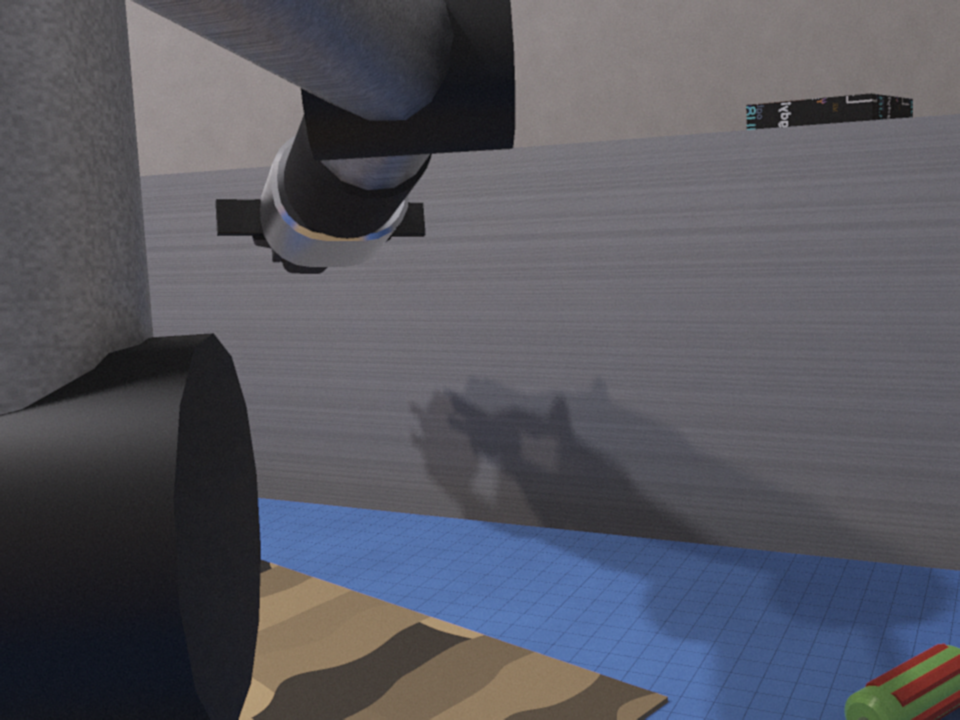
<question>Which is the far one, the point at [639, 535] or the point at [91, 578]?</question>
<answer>point at [639, 535]</answer>
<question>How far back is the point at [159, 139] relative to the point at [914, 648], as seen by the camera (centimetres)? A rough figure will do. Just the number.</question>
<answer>203</answer>
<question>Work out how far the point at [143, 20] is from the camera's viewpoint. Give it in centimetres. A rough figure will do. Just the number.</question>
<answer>246</answer>
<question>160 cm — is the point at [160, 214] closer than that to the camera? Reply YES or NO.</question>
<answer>YES</answer>
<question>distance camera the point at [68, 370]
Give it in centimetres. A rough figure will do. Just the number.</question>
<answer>17</answer>
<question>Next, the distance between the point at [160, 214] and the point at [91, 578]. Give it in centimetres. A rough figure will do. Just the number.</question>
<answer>74</answer>
